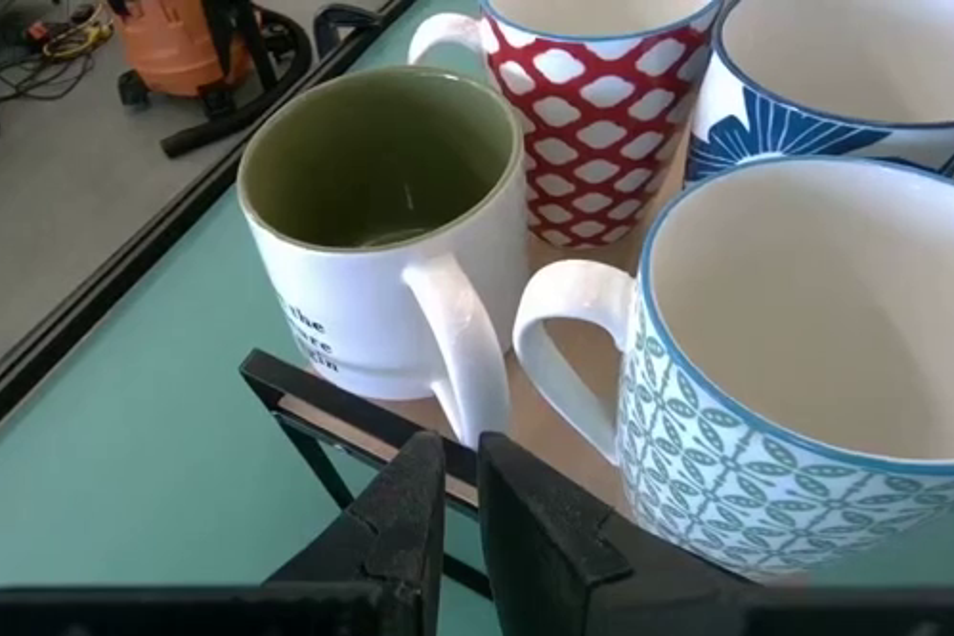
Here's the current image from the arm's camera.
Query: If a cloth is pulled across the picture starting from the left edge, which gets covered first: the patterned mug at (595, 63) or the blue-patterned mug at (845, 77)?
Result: the patterned mug
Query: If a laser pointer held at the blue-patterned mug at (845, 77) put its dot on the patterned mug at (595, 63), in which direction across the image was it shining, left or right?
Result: left
